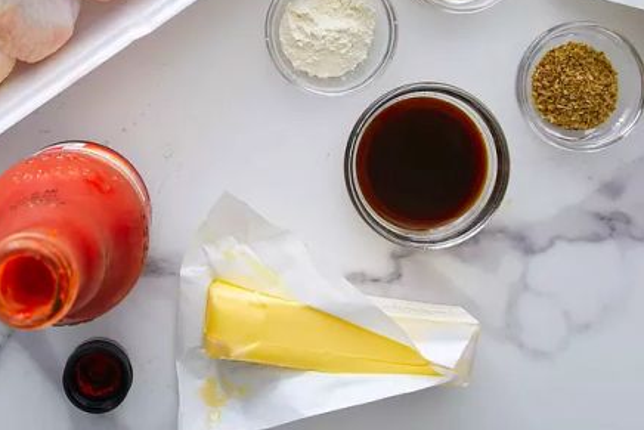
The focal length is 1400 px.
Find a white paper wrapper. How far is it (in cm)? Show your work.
Position in the image: (313, 287)
Opposite edges: (180, 314), (470, 358)
Apparent span = sqrt((470 - 180)^2 + (358 - 314)^2) = 293 px
True span ≈ 13.1 cm
Depth = focal length * true span / apparent span = 1400 * 13.1 / 293 = 62.6 cm
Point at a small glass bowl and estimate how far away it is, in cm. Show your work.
Position in the image: (486, 192)
Opposite edges: (402, 246), (468, 93)
Apparent span = sqrt((468 - 402)^2 + (246 - 93)^2) = 167 px
True span ≈ 7.4 cm
Depth = focal length * true span / apparent span = 1400 * 7.4 / 167 = 62.0 cm
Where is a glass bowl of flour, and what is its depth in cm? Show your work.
Position in the image: (330, 30)
Opposite edges: (265, 22), (396, 37)
Apparent span = sqrt((396 - 265)^2 + (37 - 22)^2) = 132 px
True span ≈ 6.0 cm
Depth = focal length * true span / apparent span = 1400 * 6.0 / 132 = 63.6 cm
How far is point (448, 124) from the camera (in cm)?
63.3
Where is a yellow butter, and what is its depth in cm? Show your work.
Position in the image: (299, 337)
Opposite edges: (207, 314), (437, 373)
Apparent span = sqrt((437 - 207)^2 + (373 - 314)^2) = 237 px
True span ≈ 10.4 cm
Depth = focal length * true span / apparent span = 1400 * 10.4 / 237 = 61.4 cm
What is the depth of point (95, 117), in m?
0.64
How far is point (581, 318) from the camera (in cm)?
64.8
